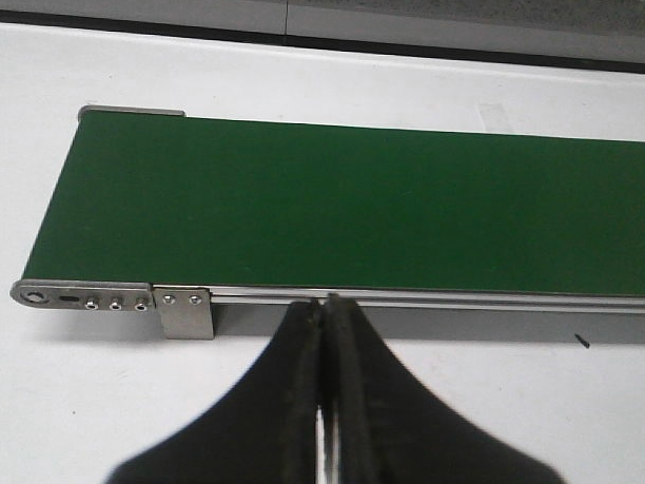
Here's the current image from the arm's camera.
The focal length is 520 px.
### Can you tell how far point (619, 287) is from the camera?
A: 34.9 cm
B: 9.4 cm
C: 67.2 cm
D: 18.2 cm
A

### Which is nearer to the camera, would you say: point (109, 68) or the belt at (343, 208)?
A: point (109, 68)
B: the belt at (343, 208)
B

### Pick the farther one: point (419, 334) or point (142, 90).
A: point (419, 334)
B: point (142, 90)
B

